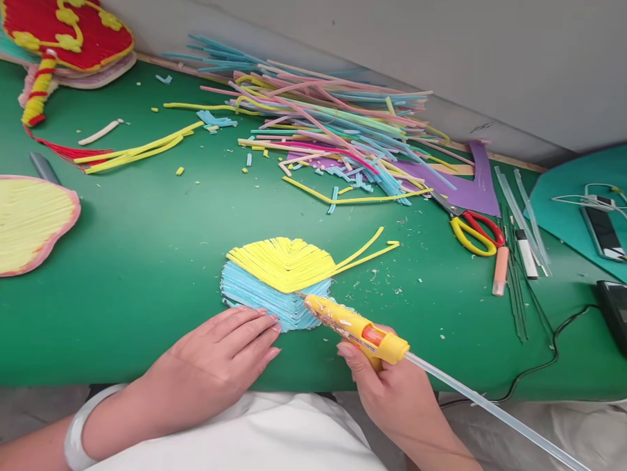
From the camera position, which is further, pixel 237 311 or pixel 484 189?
pixel 484 189

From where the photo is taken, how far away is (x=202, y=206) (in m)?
0.271

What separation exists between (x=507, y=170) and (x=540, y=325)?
0.434 m

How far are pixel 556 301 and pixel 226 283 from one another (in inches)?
22.77

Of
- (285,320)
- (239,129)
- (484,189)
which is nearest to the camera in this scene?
(285,320)

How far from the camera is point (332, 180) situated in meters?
0.373

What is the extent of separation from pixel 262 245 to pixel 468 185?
18.49 inches

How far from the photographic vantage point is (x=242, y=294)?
9.59 inches

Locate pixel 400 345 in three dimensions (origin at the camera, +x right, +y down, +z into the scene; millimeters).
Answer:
(67, 117, 188)

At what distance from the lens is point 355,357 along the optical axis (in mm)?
208

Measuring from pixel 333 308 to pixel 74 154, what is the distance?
15.43 inches

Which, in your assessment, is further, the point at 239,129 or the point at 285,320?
the point at 239,129

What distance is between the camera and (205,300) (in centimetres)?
22.5

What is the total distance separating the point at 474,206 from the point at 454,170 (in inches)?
4.29

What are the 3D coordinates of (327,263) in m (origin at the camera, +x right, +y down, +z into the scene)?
(0.015, 0.049, 0.297)

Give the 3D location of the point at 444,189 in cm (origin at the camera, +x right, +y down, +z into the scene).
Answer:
(24.5, -11.8, 47.6)

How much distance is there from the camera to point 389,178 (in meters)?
0.403

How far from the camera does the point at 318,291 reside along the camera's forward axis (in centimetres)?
28.2

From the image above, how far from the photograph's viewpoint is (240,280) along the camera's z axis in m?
0.248

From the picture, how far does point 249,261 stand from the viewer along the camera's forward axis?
10.09 inches

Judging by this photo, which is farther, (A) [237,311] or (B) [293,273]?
(B) [293,273]

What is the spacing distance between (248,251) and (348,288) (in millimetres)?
152

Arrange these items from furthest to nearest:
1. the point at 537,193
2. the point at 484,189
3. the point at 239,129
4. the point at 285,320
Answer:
the point at 537,193 > the point at 484,189 > the point at 239,129 > the point at 285,320
